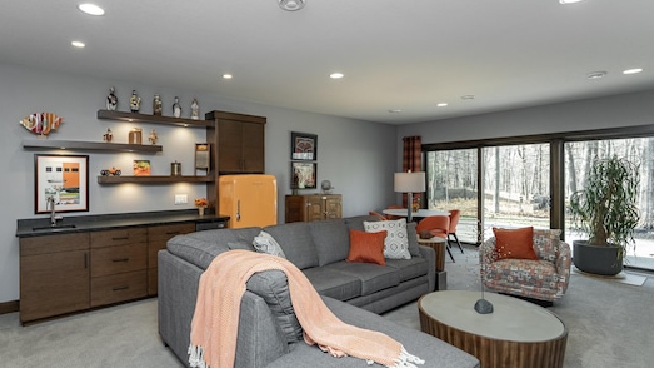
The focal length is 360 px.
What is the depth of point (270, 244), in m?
3.029
